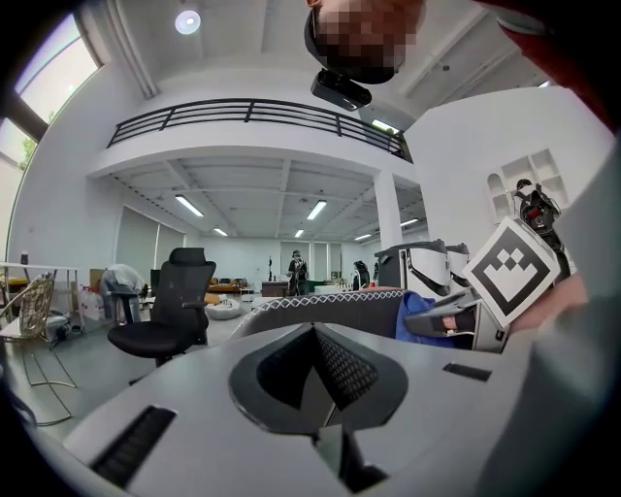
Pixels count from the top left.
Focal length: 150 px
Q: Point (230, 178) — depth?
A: about 2.5 m
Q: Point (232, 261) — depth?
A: about 5.1 m
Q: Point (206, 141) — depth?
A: about 1.4 m
